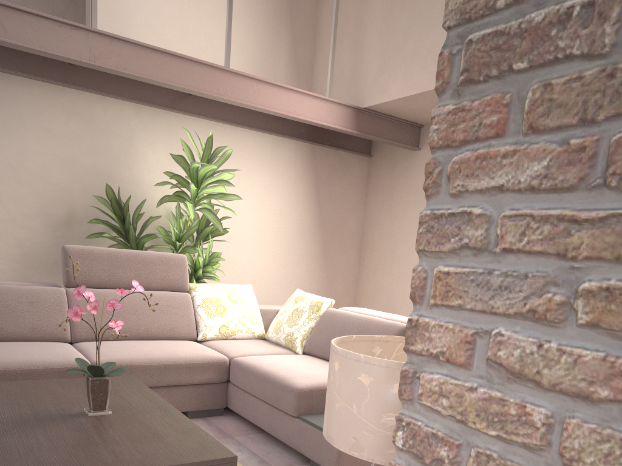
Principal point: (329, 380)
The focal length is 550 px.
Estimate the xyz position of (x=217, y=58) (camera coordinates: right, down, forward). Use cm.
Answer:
(-93, -267, 456)

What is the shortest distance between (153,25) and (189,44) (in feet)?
0.95

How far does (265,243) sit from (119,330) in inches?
80.2

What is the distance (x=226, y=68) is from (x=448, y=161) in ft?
12.0

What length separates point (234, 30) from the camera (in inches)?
181

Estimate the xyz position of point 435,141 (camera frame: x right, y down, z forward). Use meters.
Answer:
(0.15, -0.35, 0.79)

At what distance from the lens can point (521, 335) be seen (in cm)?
70

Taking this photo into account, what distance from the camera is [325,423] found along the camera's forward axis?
120 cm

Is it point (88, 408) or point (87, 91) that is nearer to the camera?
point (88, 408)

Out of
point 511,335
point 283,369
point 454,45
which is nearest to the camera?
point 511,335

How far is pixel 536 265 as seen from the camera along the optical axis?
681 millimetres

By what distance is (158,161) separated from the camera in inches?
173

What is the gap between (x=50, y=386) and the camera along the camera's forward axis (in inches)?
95.6

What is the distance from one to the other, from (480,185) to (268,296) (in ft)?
15.1

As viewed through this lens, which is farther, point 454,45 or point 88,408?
point 88,408

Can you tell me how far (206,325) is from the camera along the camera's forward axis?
12.3 feet

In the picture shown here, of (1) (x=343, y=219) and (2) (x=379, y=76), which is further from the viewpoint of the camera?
(1) (x=343, y=219)

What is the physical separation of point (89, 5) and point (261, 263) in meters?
2.27

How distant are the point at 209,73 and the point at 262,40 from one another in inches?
50.7

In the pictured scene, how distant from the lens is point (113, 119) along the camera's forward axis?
13.6ft

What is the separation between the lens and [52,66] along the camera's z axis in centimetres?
384

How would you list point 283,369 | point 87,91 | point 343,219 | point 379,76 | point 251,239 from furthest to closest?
point 343,219, point 251,239, point 379,76, point 87,91, point 283,369

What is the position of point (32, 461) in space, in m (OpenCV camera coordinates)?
(-0.88, 0.24, 1.62)
